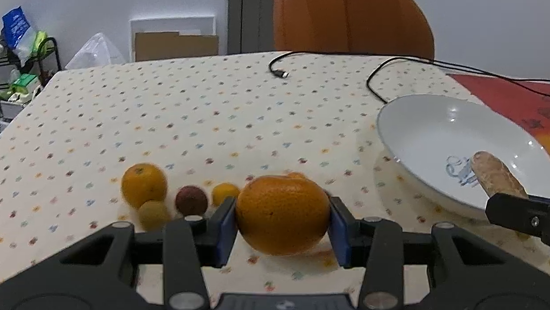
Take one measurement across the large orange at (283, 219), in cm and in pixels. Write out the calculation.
True size ≈ 3.3 cm
Edges: (283, 176), (283, 254)
Size in the image = 254 - 176 = 78 px
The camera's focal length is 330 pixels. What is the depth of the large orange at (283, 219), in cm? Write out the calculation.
Depth = focal length * true size / size in the image = 330 * 3.3 / 78 = 14.0 cm
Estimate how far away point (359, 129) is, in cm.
37.5
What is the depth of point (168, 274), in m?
0.069
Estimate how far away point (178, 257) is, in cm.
7.6
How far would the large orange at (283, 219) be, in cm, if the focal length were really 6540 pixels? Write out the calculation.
Depth = focal length * true size / size in the image = 6540 * 3.3 / 78 = 276.7 cm
